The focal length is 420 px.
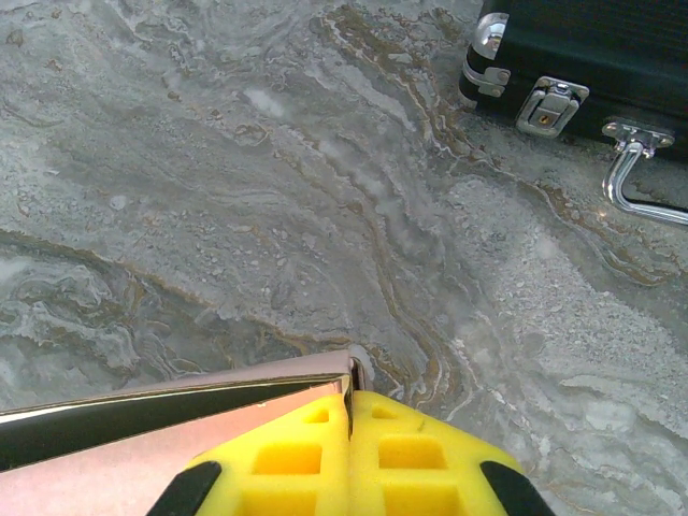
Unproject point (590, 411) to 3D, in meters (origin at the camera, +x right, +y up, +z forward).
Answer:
(0.127, -0.079, 0.216)

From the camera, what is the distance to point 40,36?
1.011 ft

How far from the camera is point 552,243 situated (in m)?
0.242

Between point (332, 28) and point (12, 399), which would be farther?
point (332, 28)

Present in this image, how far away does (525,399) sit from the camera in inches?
8.63

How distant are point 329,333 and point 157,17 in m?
0.266

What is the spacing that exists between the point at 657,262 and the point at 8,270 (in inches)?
15.17

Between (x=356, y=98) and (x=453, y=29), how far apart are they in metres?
0.087

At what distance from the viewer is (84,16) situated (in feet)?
1.021

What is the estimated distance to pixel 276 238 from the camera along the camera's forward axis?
0.828 feet

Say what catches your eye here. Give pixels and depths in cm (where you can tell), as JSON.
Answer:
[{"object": "handle", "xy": [615, 182], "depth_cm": 23.3}, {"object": "paper box", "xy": [160, 431]}]

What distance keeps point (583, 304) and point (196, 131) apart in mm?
260

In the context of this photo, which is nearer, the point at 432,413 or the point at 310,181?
the point at 432,413

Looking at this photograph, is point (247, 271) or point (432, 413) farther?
point (247, 271)

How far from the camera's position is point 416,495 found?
0.194 feet

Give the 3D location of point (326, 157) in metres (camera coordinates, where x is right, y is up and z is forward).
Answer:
(-0.012, 0.064, 0.266)

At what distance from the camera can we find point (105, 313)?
0.245m

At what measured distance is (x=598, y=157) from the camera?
0.256 m
